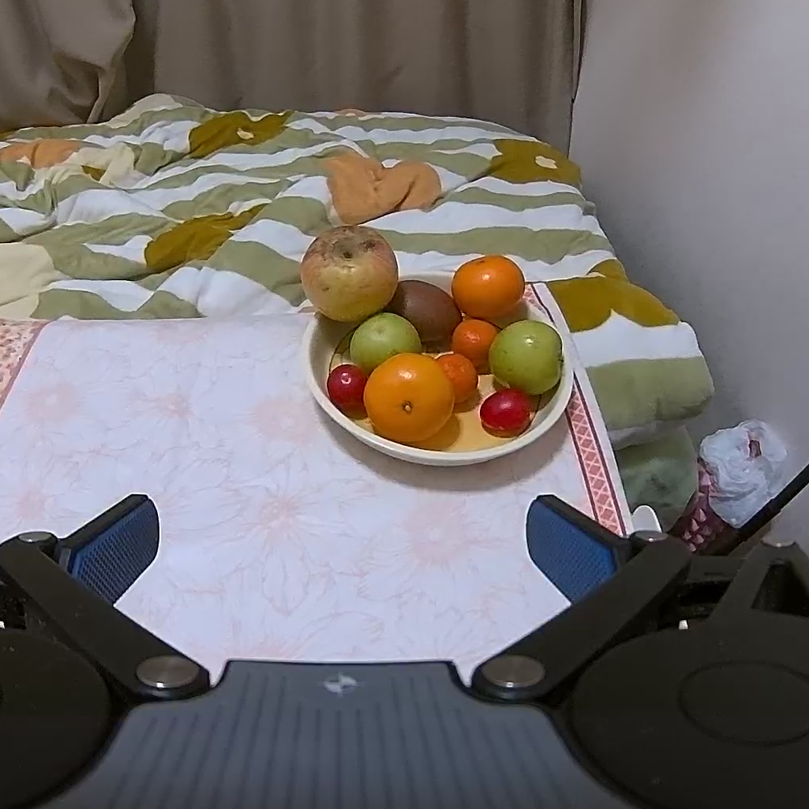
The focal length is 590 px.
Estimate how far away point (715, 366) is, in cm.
83.9
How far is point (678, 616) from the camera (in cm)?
7.6
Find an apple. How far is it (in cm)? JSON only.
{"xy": [350, 273], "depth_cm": 41.1}
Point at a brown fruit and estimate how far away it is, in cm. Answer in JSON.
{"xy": [424, 305], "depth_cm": 45.1}
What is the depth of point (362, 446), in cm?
40.5
